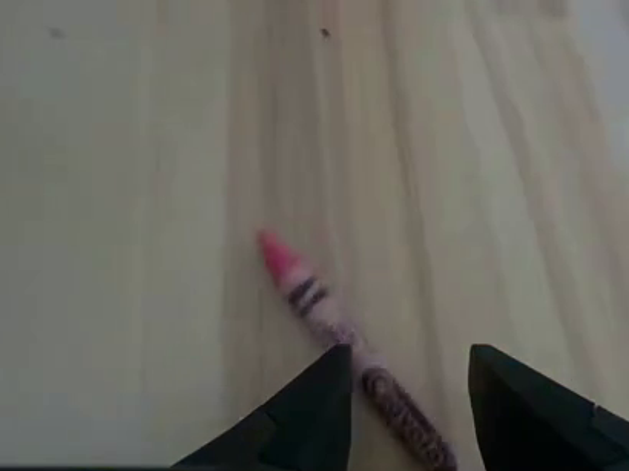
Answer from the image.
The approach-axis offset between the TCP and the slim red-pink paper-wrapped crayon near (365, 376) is 0.7 cm.
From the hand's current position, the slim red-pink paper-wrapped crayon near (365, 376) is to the left.
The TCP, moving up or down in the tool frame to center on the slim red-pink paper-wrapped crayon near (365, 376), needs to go 0.8 cm down.
